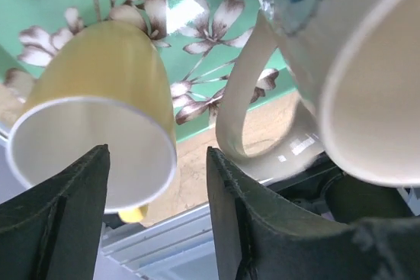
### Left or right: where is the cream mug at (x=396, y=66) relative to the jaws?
right

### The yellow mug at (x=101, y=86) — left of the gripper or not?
yes

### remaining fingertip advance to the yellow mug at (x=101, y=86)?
about 1.9 centimeters

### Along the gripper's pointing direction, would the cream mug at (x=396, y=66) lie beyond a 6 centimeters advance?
no

